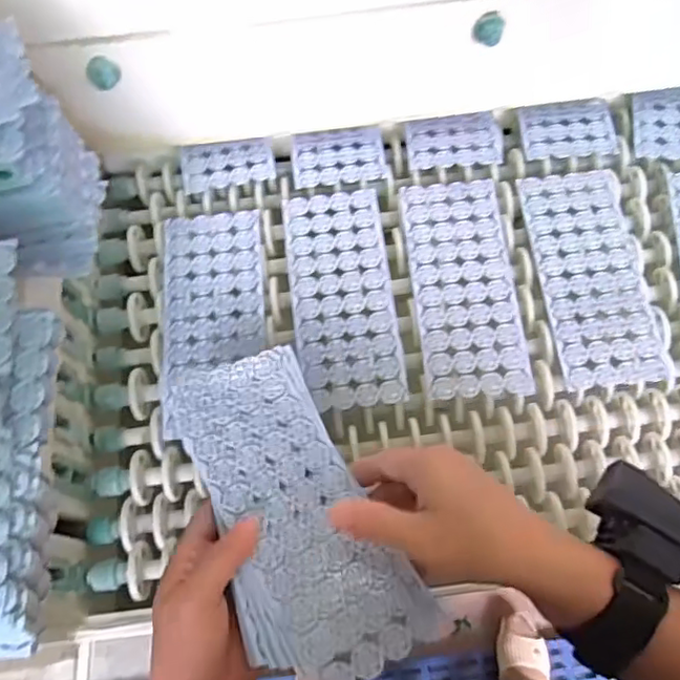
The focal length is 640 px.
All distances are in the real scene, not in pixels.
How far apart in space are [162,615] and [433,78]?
601 millimetres

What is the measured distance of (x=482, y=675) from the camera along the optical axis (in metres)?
1.229

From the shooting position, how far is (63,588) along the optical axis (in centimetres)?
44.6

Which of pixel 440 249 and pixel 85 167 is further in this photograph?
pixel 440 249

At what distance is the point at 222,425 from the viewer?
0.432 meters

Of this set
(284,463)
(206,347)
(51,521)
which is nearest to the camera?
(51,521)

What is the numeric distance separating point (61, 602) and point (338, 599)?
0.206 m

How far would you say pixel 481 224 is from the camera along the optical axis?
1.827ft

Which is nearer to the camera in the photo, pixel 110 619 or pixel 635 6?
pixel 110 619

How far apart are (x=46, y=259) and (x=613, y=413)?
44.6 cm

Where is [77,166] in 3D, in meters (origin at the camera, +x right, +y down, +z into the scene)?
(-0.190, -0.126, 0.471)

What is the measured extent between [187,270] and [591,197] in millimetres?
360

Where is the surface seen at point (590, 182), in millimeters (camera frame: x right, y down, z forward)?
(223, -141, 569)

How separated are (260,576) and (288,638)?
0.038 meters

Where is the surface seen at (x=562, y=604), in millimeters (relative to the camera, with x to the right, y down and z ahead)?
(113, 135, 320)

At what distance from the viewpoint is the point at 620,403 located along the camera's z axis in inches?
20.00

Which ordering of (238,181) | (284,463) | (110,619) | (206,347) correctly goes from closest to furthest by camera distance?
(284,463)
(110,619)
(206,347)
(238,181)

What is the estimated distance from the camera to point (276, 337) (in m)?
0.545

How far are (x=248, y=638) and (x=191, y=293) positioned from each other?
0.943 ft

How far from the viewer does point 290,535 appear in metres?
0.389

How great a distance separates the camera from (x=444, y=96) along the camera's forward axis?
71.0cm

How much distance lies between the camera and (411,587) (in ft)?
1.224

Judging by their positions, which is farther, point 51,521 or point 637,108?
point 637,108
